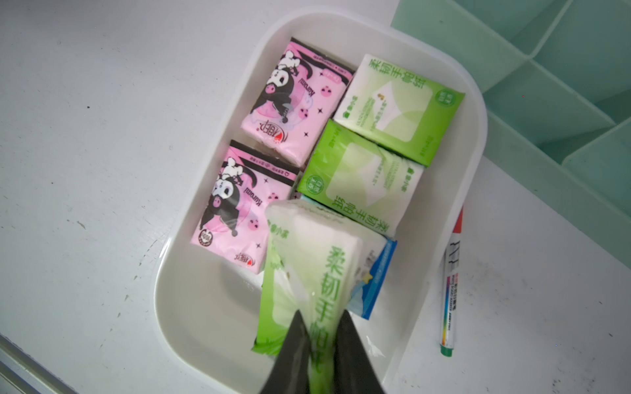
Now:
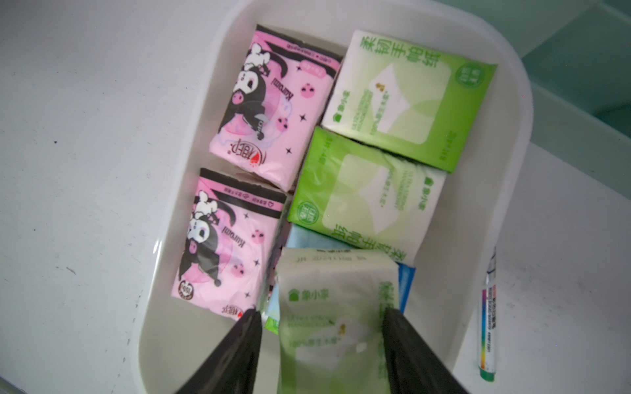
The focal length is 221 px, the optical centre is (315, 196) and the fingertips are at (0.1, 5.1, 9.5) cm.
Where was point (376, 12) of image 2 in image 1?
[383, 44]
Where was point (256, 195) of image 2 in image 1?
[276, 165]
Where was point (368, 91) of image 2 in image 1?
[371, 98]
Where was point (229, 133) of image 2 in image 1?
[260, 115]
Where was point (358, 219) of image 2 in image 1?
[354, 192]
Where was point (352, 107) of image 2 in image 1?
[358, 108]
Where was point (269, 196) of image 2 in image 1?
[286, 168]
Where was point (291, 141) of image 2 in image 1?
[308, 127]
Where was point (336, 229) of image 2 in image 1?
[336, 200]
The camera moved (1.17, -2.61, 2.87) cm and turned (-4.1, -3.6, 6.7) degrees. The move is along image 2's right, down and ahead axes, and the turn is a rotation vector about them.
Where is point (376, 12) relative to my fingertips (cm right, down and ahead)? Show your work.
In image 1: (383, 44)
Lens distortion: small
Corrected for the turn = (383, 44) rotated by (4.1, 3.6, -6.7) degrees = (382, 8)
Parallax in x = 382 - 376 = 6 px, too small to triangulate
Estimated depth ~ 11.3 cm
Right of the camera ~ 3.1 cm
Down from the camera ~ -8.8 cm
Offset = (right, down, depth) - fingertips = (3.1, -8.8, 11.3) - (0.1, 5.1, 9.5) = (3.0, -13.9, 1.8) cm
Would closing now pinch that exact spot? no
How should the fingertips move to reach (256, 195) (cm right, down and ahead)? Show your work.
In image 1: (276, 165)
Lens distortion: small
Corrected for the turn = (276, 165) rotated by (4.1, 3.6, -6.7) degrees = (286, 153)
Parallax in y = 153 - 195 = -42 px
Pixels from centre = 153 - 196 = -43 px
Depth = (focal length * move down - pixels from centre * move ahead) / parallax = (221 * (-2.61) - (-43) * 2.87) / (-42) = (-576.81 - (-123.41)) / (-42) = -453.4 / (-42) = 10.8 cm
Right of the camera = (x - centre x) * depth / focal length = (256 - 315) * 10.8 / 221 = -2.9 cm
Down from the camera = (y - centre y) * depth / focal length = (195 - 196) * 10.8 / 221 = 0.0 cm
Offset = (right, down, depth) - fingertips = (-2.9, 0.0, 10.8) - (0.1, 5.1, 9.5) = (-3.0, -5.1, 1.3) cm
Would closing now pinch that exact spot? no
